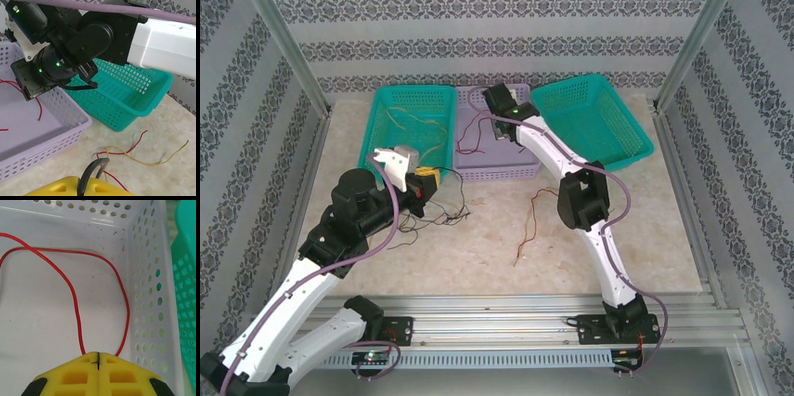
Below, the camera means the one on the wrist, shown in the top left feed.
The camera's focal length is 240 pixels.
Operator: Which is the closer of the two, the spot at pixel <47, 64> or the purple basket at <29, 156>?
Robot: the spot at pixel <47, 64>
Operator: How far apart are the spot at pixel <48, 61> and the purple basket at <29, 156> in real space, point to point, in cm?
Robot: roughly 16.8 cm
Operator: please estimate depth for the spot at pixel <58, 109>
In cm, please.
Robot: roughly 54.9 cm
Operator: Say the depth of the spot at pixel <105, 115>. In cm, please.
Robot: roughly 57.9 cm
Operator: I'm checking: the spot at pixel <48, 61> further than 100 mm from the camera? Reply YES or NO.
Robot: YES
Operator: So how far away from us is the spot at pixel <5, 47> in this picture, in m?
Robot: roughly 0.608 m
